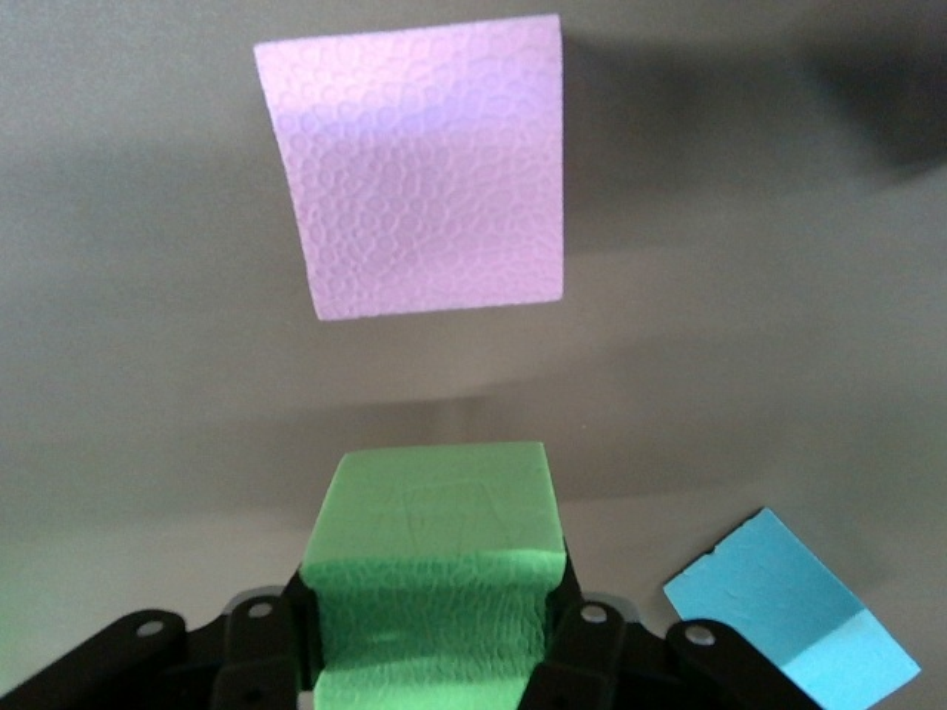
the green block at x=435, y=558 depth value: 12.3 centimetres
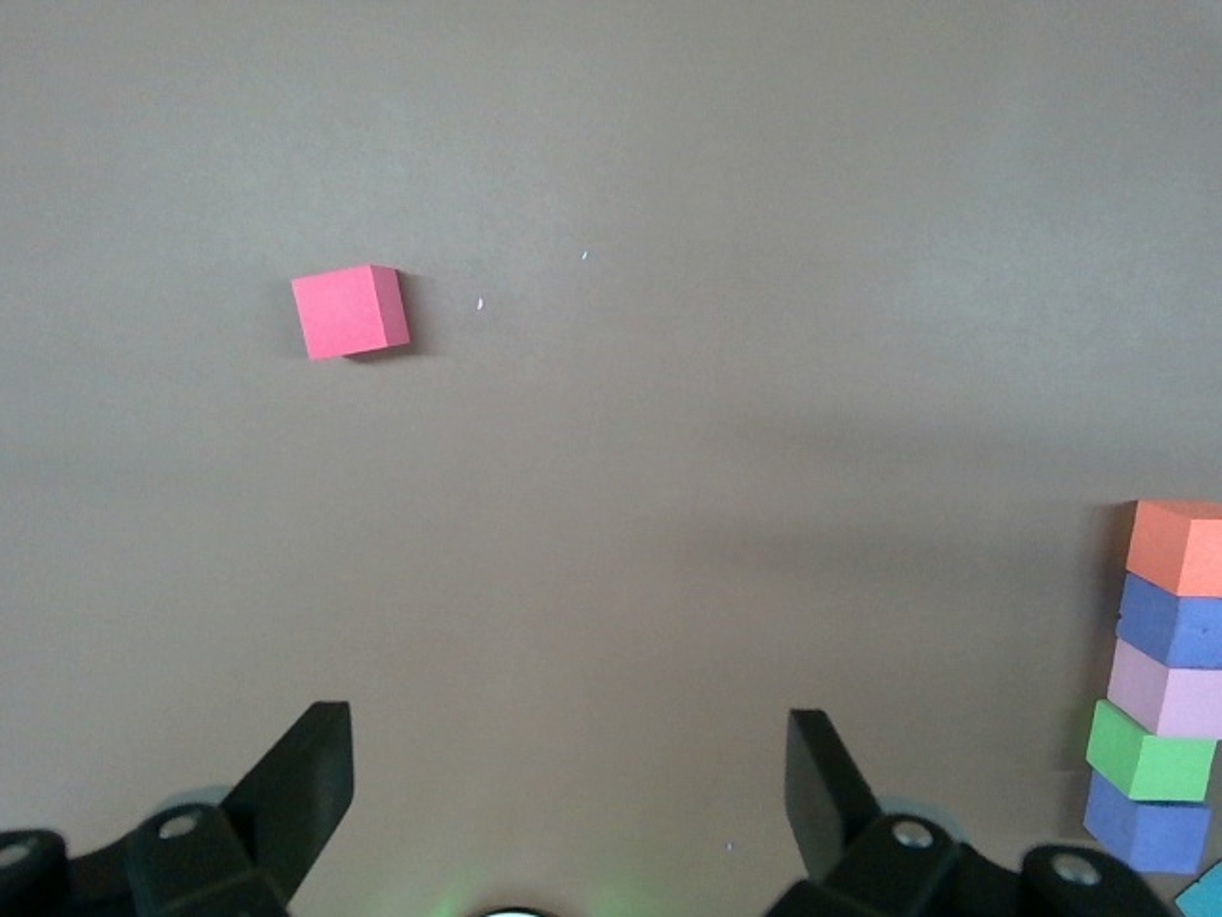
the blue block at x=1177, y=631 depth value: 56.4 centimetres
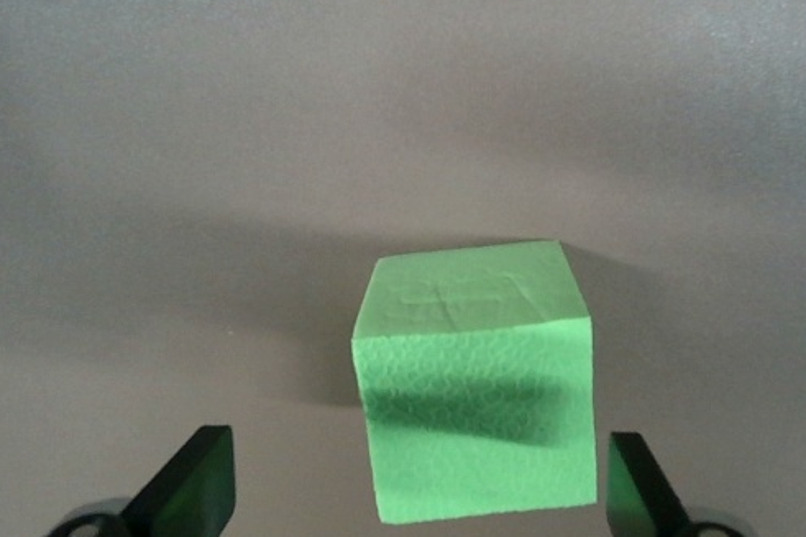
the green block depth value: 15.7 centimetres
